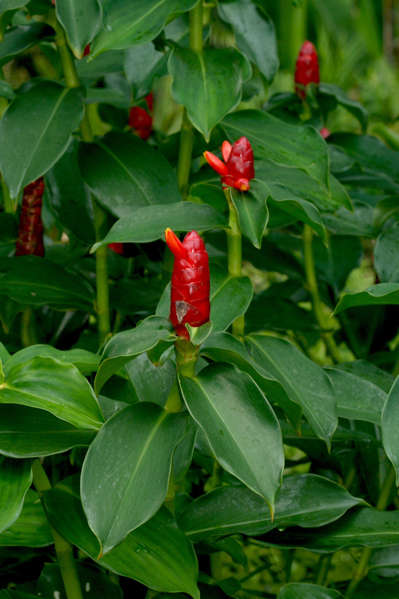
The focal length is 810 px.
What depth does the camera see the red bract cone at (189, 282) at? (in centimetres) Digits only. 59.8
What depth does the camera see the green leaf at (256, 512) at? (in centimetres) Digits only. 72.8
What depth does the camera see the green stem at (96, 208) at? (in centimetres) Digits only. 91.5
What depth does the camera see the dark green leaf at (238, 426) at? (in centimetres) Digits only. 60.5
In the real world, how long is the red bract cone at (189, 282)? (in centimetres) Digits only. 7.7
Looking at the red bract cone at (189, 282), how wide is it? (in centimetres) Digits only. 2.7
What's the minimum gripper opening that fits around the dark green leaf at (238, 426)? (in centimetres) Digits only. 5.3
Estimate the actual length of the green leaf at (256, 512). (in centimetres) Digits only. 16.6
